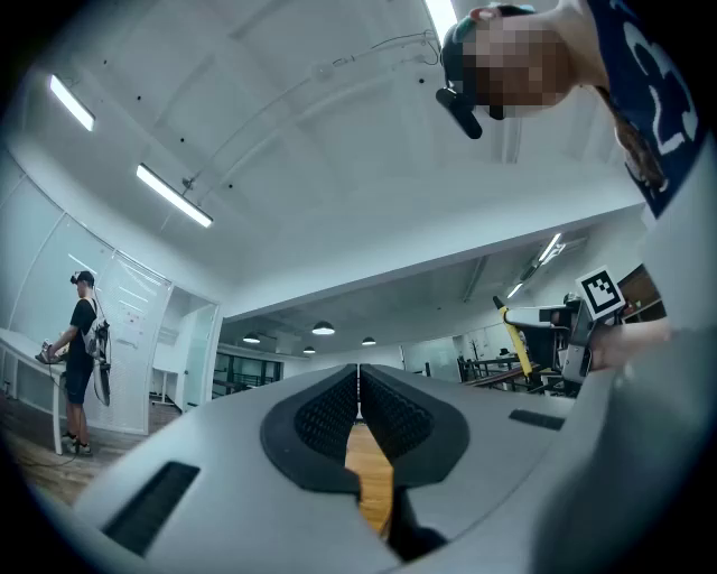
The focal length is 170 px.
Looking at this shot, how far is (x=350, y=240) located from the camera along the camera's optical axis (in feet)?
7.485

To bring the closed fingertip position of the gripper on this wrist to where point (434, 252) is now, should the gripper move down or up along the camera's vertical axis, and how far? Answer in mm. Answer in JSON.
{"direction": "up", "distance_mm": 403}

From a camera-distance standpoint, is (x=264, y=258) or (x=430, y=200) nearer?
(x=430, y=200)

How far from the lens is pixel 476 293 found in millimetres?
6134

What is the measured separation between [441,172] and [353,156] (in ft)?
4.595

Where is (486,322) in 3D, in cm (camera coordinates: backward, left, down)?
(-617.2, -548.7, 157.2)

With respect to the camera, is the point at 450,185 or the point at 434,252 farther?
the point at 450,185

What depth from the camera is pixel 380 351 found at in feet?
23.755

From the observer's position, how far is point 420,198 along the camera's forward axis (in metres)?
2.119

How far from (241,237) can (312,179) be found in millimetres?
1918

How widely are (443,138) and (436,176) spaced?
62.3 centimetres

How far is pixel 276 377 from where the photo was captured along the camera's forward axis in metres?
7.517

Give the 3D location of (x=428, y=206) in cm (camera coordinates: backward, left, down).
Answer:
(-200.2, -90.9, -103.2)

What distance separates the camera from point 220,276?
112.57 inches

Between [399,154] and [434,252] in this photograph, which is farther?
[399,154]

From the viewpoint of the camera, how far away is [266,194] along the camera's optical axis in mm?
2494

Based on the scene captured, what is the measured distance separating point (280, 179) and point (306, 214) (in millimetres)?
812

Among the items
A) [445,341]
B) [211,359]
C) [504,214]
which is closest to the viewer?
[504,214]

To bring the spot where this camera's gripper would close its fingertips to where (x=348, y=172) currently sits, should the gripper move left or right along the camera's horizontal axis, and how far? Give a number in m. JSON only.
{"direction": "left", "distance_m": 0.165}

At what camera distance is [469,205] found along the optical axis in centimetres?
175.8

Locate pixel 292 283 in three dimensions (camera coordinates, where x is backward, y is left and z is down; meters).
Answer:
(-2.372, 0.961, -0.039)

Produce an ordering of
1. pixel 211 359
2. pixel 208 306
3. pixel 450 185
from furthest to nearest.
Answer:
1. pixel 208 306
2. pixel 211 359
3. pixel 450 185

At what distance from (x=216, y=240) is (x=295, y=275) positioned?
2.211 m

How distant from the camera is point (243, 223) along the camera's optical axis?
275.7cm

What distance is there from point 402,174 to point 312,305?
4.931m

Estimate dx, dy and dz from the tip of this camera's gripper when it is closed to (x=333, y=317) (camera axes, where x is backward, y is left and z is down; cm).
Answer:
(-699.6, 110.1, 132.2)

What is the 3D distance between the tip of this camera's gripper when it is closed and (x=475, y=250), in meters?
1.925
